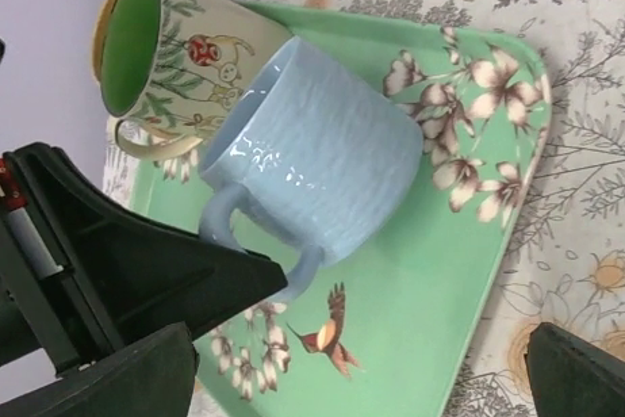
Scanning the image from right to left, would you reach the handle at (227, 201) after or before the gripper? Answer: After
From the camera's view, which way, right or left, would the gripper need to slide to meet the handle at (227, 201)? Answer: Left
